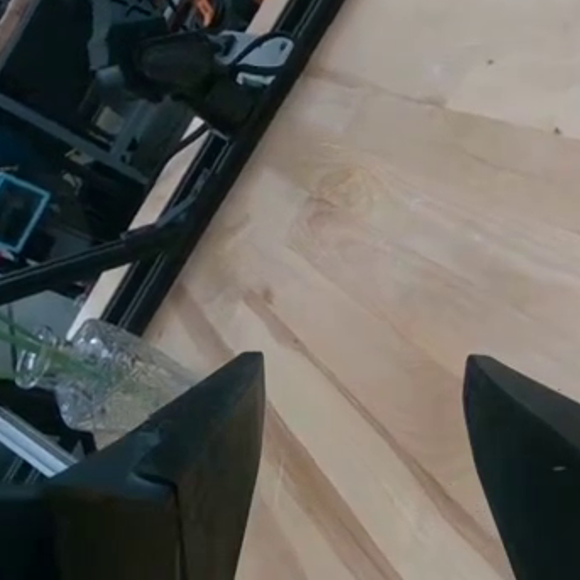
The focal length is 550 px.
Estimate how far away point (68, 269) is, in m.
0.502
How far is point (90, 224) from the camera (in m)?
2.710
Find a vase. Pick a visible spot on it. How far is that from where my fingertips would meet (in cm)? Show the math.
Where the fingertips would meet: at (370, 371), depth ≈ 10.9 cm
Vase: at (114, 377), depth ≈ 40.7 cm
Forward = object depth - fingertip depth = 40.7 - 10.9 = 29.8 cm
Right of the fingertips ≈ -16.2 cm
Down from the fingertips ≈ 5.6 cm
Distance = sqrt(forward^2 + right^2 + down^2) = sqrt(29.8^2 + (-16.2)^2 + 5.6^2) = 34.4 cm
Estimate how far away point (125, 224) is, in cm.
281.2
